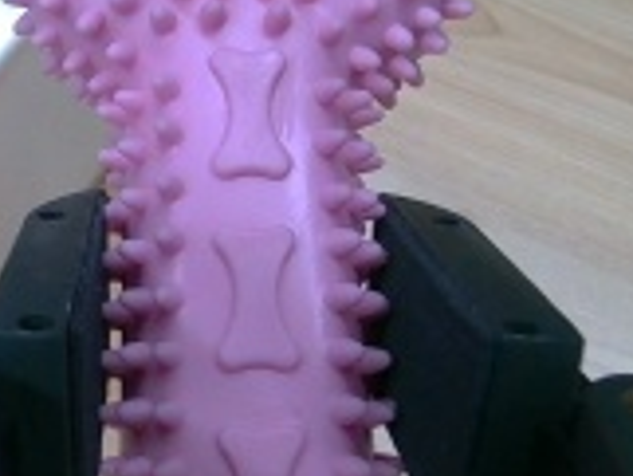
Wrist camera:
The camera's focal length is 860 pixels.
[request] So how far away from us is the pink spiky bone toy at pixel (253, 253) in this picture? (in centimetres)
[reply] It's about 8.0 centimetres away.
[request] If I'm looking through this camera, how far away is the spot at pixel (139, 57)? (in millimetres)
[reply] Roughly 86 millimetres from the viewpoint.
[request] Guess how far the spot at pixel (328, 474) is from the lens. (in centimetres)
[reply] About 7.4 centimetres from the camera.
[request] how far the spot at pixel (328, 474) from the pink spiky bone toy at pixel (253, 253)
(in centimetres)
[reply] I'd say 2.1 centimetres.
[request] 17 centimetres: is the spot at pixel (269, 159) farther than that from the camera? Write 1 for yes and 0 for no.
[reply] 0
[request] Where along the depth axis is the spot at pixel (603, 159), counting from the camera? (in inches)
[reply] I'd estimate 10.0 inches.
